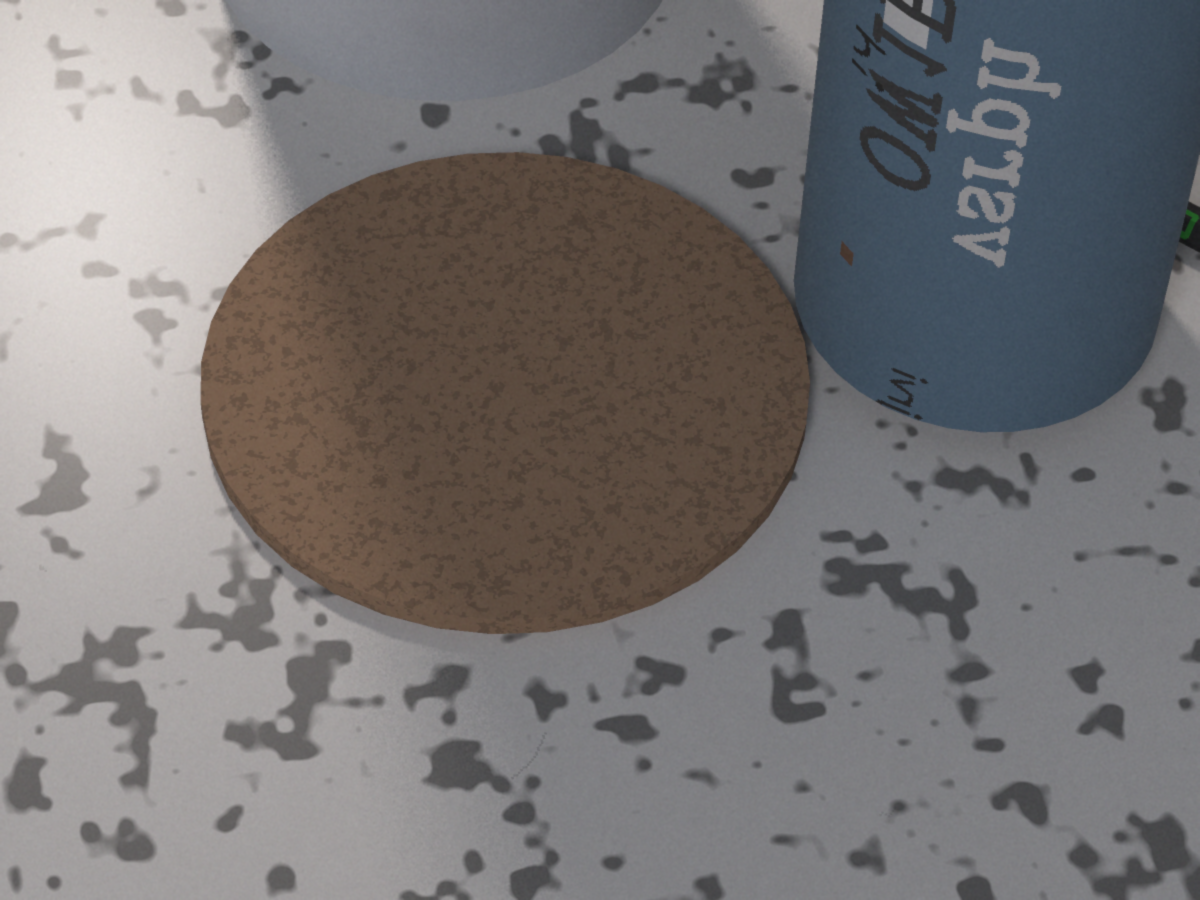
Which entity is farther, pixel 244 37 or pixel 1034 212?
pixel 244 37

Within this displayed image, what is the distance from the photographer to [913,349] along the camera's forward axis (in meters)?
0.517

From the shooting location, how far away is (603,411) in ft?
1.742

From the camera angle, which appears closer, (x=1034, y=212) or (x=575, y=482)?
(x=1034, y=212)

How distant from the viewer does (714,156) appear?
57.3 centimetres

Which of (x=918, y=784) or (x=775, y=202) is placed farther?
(x=775, y=202)

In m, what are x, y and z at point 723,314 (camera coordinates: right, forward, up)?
(0.021, 0.545, 0.023)

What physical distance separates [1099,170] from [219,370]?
0.149 metres

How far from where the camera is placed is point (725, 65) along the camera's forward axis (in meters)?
0.588

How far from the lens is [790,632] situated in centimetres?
50.9

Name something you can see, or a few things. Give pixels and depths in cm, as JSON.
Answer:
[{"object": "coaster", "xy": [504, 392], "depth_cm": 53.3}]

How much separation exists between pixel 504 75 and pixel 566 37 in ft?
0.042

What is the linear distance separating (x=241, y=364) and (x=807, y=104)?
11.7 cm

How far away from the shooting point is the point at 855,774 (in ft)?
1.616

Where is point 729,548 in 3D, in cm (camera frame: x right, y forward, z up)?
(2.1, 51.6, -1.6)

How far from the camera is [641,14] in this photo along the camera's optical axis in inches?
23.23

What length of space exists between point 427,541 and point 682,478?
43 mm

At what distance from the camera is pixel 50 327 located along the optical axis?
0.544 m
